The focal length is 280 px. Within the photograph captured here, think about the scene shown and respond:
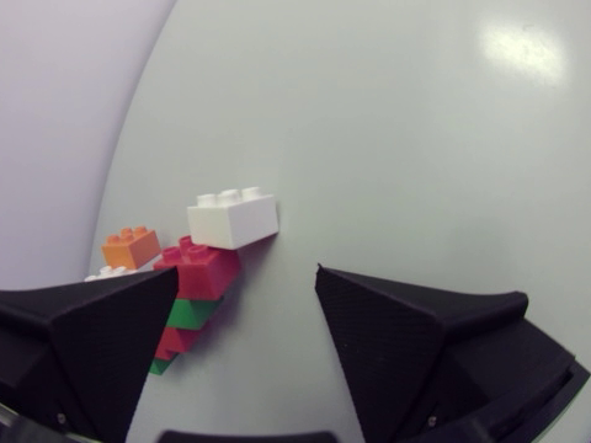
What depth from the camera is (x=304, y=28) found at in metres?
0.143

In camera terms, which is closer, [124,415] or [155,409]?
[124,415]

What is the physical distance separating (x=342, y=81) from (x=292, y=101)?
32 millimetres

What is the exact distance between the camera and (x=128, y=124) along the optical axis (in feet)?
0.990

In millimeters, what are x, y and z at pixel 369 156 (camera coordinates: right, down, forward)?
(33, -27, 115)

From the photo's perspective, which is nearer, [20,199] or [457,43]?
[457,43]

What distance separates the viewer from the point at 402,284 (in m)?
0.082

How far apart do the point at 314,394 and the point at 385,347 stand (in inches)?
2.54

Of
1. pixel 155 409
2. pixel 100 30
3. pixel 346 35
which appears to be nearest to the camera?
pixel 346 35

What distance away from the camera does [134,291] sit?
7.4 cm

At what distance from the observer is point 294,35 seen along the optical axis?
0.483 feet

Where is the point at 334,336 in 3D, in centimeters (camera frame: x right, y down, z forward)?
(1.7, 4.6, 10.6)

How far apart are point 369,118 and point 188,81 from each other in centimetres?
18.1

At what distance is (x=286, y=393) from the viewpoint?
12.3 cm

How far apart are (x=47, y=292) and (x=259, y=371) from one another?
4.48 inches

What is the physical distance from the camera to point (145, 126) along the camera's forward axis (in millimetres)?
261

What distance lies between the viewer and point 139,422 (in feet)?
0.705
